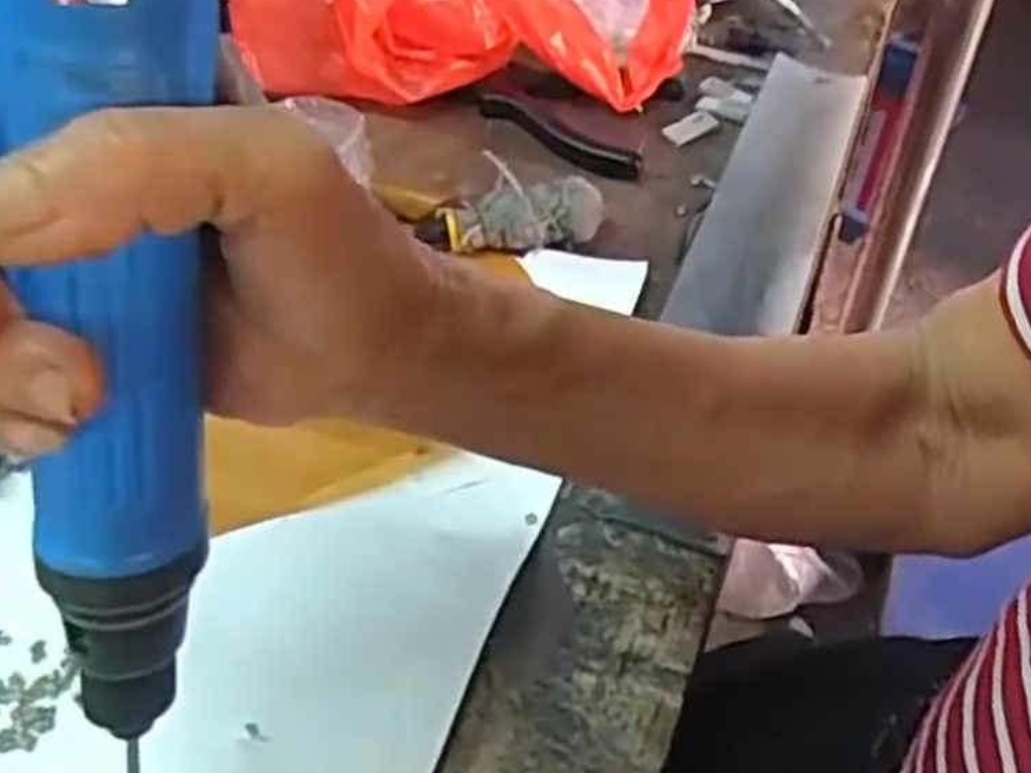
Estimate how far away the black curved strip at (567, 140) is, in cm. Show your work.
Opposite edges: (475, 103), (641, 174)
Real size ≈ 8.8 cm
Size in the image = sqrt((641 - 475)^2 + (174 - 103)^2) = 181 px
Focal length ≈ 1110 px
Depth = focal length * real size / size in the image = 1110 * 8.8 / 181 = 54.0 cm
